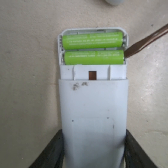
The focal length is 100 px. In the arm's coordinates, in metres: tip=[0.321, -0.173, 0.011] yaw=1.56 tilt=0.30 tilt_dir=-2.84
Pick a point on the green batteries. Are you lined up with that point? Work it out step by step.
Green batteries: at (93, 57)
Spot straight below the gripper: (91, 135)
Gap right in the image ≈ 0.001 m
Gap up in the image ≈ 0.067 m
Image right, in the arm's axes = (cos(yaw), sin(yaw)) = (cos(1.56), sin(1.56)) = (0.011, 1.000)
Image up, in the arm's axes = (-sin(yaw), cos(yaw)) = (-1.000, 0.011)
Move = gap right × image right + gap up × image up = 0.001 × (0.011, 1.000) + 0.067 × (-1.000, 0.011) = (-0.067, 0.002) m
New position = tip + move = (0.321, -0.173) + (-0.067, 0.002) = (0.254, -0.171) m
Length of the move = √((-0.067)² + 0.002²) = 0.067 m
Lined up (within 0.02 m)? 0.067 ≥ 0.02, so no
